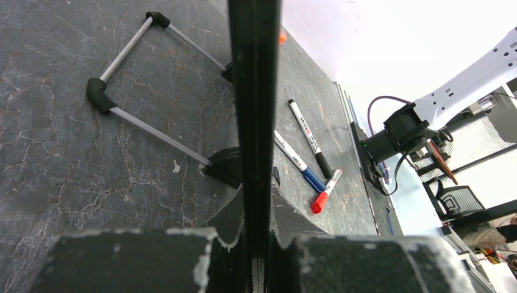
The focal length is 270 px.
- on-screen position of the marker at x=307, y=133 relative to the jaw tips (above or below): Above.
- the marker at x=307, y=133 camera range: 41 centimetres.
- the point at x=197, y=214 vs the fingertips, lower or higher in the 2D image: Lower.
